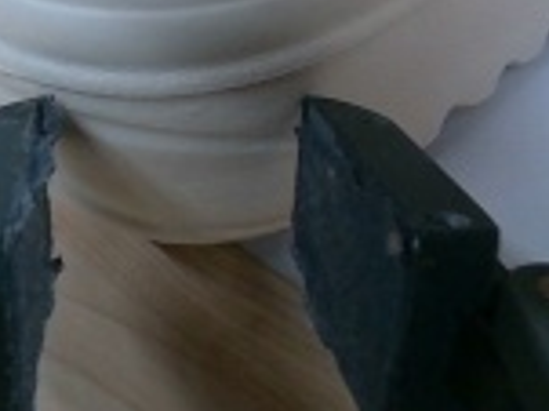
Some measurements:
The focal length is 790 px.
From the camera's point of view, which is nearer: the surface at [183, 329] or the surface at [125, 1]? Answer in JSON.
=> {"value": "surface at [125, 1]"}
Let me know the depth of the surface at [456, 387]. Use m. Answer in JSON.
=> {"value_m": 0.081}
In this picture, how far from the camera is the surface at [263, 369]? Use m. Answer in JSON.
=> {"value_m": 0.131}
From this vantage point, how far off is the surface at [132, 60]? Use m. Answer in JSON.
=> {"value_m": 0.090}
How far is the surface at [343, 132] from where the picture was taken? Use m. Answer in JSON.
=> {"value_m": 0.089}
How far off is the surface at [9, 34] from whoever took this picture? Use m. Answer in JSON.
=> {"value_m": 0.091}
